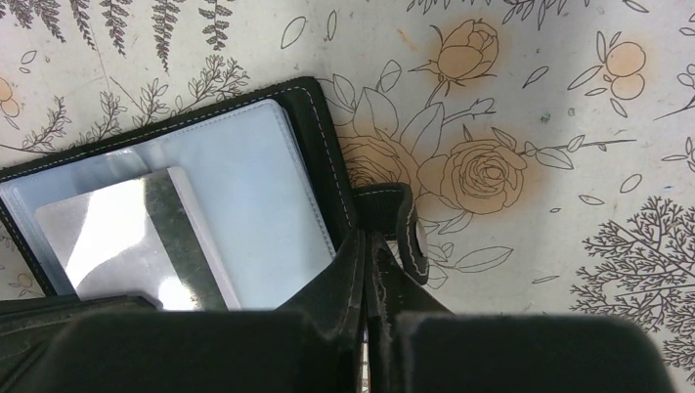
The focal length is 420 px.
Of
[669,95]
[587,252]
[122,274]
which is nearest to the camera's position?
[669,95]

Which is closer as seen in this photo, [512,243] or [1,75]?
[512,243]

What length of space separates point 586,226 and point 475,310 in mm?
49

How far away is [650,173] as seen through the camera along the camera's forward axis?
0.405ft

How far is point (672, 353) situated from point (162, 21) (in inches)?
8.31

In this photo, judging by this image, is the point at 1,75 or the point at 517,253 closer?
the point at 517,253

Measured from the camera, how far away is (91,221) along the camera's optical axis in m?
0.160

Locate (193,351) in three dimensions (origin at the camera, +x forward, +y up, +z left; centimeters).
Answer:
(3.3, -1.2, 1.2)

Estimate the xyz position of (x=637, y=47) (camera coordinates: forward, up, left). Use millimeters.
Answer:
(113, 42, -82)

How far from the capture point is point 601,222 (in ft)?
0.433

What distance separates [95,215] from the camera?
0.160 m

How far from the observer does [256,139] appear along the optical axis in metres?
0.145

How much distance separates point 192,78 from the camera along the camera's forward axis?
15.2 centimetres

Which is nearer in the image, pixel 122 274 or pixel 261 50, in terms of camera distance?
pixel 261 50

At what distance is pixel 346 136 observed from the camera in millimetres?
144

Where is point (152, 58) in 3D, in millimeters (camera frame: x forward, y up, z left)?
(153, 50, 70)

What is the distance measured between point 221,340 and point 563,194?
0.418ft

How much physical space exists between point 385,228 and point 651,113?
89mm

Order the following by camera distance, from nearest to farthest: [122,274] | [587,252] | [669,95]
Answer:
[669,95] → [587,252] → [122,274]

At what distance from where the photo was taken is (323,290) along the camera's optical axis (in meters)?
0.091

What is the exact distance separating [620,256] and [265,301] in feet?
0.422

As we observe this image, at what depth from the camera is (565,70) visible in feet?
0.393
